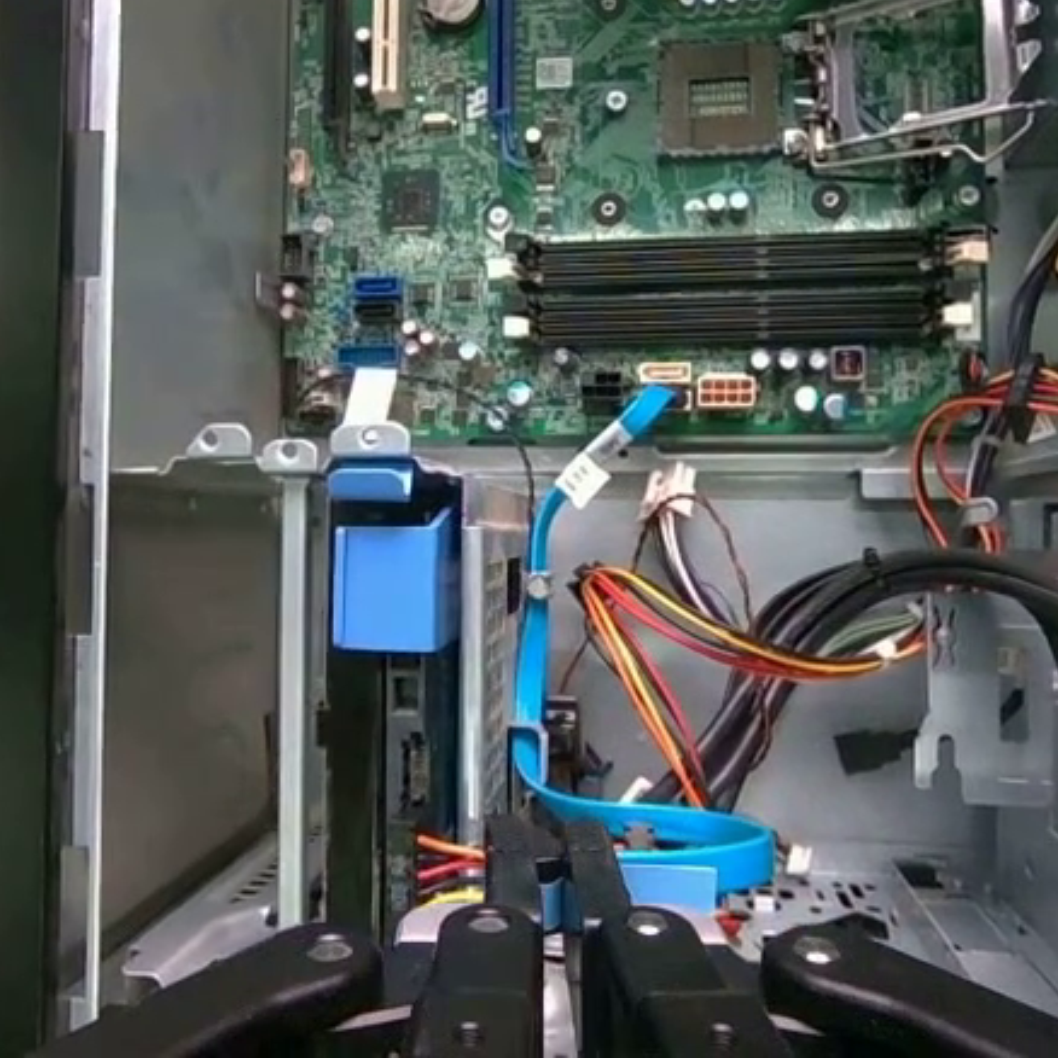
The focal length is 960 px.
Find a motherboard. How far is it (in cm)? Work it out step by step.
Position in the image: (619, 146)
Endpoints: (288, 171), (984, 171)
Apparent size = 984 - 288 = 696 px
Actual size ≈ 24.1 cm
Distance = focal length · actual size / apparent size = 960 · 24.1 / 696 = 33.2 cm
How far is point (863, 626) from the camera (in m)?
0.31
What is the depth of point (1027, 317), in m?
0.30
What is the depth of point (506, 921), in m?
0.12
